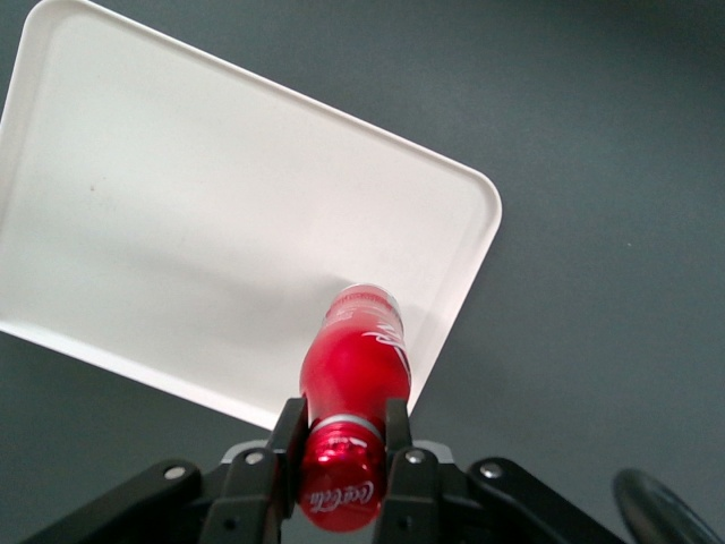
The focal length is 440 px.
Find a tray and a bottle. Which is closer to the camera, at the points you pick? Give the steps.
Tray: pixel (193, 206), depth ≈ 34.0 cm
Bottle: pixel (356, 368), depth ≈ 16.3 cm
Depths: 16.3 < 34.0
Answer: bottle
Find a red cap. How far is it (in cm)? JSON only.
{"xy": [343, 464], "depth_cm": 12.2}
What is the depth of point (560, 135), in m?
0.34
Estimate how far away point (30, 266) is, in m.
0.34
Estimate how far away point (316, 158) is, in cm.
33.6
